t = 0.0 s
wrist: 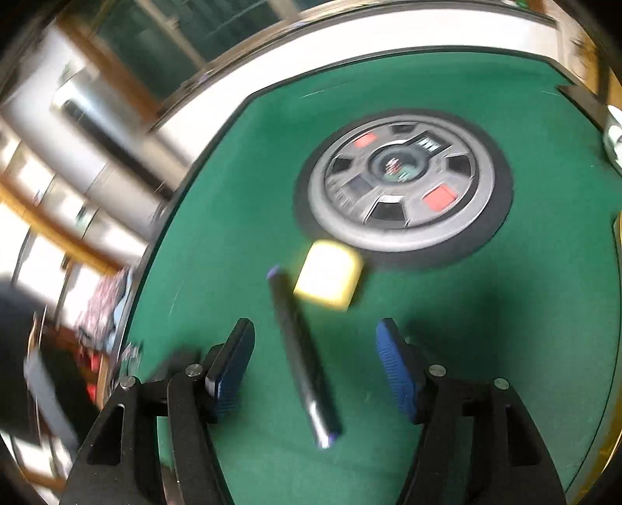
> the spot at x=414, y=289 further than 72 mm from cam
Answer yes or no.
Yes.
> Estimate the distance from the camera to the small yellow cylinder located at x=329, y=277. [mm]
Approximately 142 mm.
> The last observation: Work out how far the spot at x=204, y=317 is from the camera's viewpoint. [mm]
Approximately 210 mm.
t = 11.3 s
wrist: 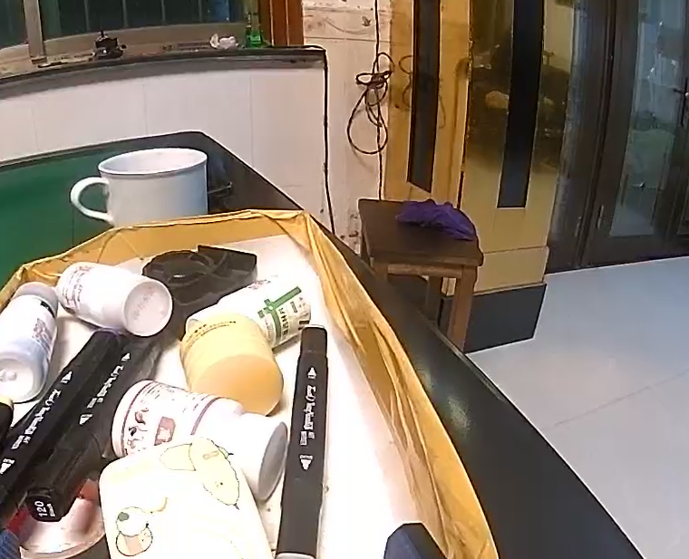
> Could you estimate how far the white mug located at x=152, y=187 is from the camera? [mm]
Approximately 382 mm.
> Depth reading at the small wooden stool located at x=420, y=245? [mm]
Approximately 1240 mm.
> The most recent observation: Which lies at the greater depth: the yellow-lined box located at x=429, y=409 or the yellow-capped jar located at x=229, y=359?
The yellow-capped jar.
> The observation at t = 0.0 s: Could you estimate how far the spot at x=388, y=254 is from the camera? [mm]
Approximately 159 mm.
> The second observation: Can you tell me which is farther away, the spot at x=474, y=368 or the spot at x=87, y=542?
The spot at x=474, y=368.
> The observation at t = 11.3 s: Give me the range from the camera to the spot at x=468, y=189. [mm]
Approximately 1520 mm.
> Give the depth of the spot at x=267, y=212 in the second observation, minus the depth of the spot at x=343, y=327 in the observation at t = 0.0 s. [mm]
180 mm.
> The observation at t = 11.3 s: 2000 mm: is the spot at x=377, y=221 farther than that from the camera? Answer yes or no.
No.
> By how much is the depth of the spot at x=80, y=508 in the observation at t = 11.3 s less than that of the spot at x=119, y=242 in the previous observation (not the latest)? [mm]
1206 mm.
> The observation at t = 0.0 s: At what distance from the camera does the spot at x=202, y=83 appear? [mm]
Approximately 1036 mm.
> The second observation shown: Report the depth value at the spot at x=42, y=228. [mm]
Approximately 454 mm.
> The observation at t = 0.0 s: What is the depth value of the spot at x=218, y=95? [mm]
Approximately 1109 mm.
